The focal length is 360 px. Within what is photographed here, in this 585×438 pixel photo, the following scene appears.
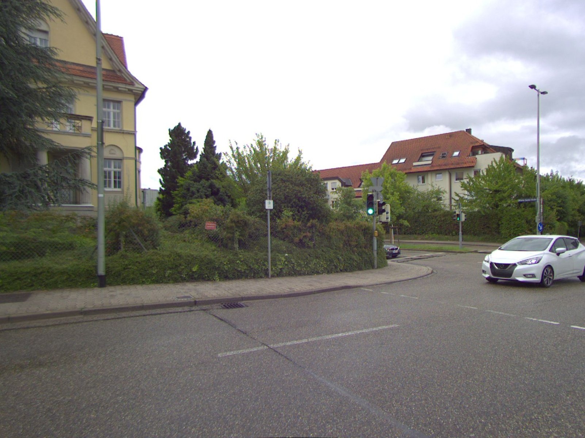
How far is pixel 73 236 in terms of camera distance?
1020 centimetres

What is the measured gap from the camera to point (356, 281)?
10265 millimetres

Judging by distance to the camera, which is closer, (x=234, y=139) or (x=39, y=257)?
(x=39, y=257)

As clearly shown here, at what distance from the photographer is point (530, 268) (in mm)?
10193

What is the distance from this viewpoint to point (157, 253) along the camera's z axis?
9.13m

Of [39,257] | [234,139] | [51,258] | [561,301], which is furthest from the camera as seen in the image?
[234,139]

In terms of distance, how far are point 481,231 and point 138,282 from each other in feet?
119

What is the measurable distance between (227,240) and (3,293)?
16.5 feet

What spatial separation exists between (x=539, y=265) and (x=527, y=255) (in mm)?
394

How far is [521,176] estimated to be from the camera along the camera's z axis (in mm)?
36713

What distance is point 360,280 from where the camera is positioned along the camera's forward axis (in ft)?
34.3

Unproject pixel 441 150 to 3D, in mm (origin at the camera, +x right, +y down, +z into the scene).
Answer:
(20437, -8967, 48898)

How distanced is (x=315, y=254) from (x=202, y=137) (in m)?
11.5

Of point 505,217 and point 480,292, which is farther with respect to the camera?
point 505,217

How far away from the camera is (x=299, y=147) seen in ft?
59.1

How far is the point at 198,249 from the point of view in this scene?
1039cm

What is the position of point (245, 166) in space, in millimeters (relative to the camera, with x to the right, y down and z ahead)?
(-2126, -2283, 16482)

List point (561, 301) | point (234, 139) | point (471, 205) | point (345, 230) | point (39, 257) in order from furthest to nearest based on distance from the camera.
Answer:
point (471, 205), point (234, 139), point (345, 230), point (39, 257), point (561, 301)

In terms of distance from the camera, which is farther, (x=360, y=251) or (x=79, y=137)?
(x=79, y=137)

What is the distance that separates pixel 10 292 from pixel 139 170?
21.6 metres

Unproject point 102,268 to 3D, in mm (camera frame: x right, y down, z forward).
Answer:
(-4431, 1114, 8487)

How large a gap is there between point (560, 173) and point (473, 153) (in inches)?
1074

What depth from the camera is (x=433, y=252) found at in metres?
24.8
